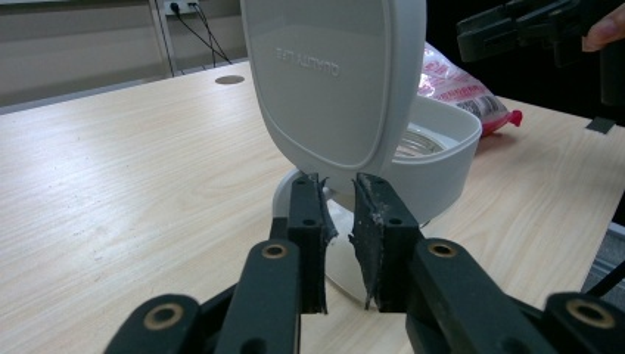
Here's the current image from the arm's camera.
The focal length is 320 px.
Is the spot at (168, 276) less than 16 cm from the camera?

no

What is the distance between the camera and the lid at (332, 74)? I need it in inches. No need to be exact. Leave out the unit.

4

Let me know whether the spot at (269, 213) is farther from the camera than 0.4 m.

no

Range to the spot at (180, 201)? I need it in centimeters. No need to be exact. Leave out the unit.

27

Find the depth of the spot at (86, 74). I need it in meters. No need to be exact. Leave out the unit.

1.50

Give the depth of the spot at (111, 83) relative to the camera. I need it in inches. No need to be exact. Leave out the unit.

62

